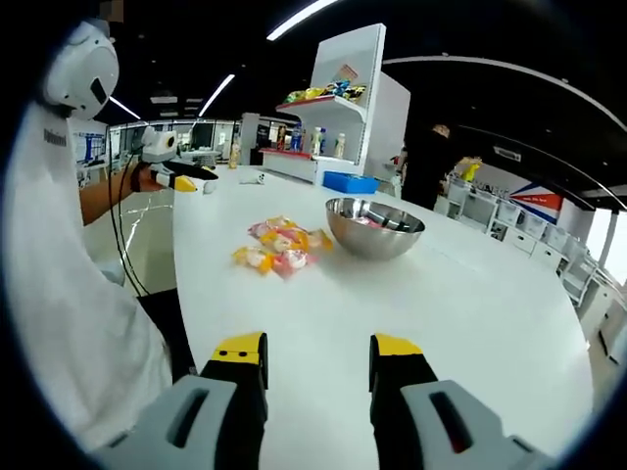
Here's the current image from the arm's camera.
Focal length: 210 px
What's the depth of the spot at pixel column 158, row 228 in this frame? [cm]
Roughly 203.0 centimetres

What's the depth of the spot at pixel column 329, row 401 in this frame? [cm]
Roughly 13.6 centimetres

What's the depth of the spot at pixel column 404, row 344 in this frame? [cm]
Roughly 8.6 centimetres

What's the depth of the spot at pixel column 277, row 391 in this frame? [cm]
Roughly 13.9 centimetres

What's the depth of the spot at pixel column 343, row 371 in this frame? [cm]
Roughly 16.9 centimetres

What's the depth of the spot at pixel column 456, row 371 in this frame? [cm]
Roughly 16.3 centimetres

